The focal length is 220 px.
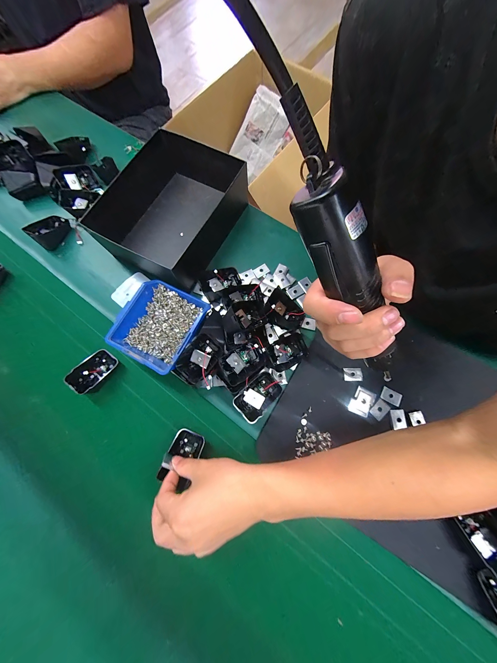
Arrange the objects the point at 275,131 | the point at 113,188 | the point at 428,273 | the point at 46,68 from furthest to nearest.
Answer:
the point at 275,131 > the point at 46,68 > the point at 113,188 > the point at 428,273

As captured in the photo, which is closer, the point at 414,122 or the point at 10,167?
the point at 414,122

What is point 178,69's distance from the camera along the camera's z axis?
1.85m

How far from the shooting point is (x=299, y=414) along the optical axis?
0.33 metres

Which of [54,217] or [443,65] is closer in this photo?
[443,65]

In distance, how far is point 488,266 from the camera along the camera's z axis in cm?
19.2

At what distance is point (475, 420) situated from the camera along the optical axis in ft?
0.68

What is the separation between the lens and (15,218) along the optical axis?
447 millimetres

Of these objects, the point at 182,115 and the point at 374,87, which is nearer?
the point at 374,87

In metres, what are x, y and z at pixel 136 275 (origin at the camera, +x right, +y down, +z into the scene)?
(-0.210, -0.106, 0.412)

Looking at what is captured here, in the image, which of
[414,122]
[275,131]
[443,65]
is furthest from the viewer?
[275,131]

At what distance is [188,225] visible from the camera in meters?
0.44

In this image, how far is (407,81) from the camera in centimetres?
16.8

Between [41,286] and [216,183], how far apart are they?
40.8 cm

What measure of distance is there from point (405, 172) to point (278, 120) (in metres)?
0.96

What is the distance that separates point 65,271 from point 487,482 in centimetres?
63.3

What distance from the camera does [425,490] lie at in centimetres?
18.9

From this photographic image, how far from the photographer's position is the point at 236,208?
0.42 m

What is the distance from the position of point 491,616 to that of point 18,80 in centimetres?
127.7

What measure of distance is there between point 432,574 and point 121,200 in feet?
2.37

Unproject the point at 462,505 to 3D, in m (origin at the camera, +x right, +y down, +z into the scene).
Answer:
(0.181, 0.147, 0.186)

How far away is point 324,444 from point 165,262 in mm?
402

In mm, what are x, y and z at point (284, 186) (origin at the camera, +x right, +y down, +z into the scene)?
(106, -433, 658)
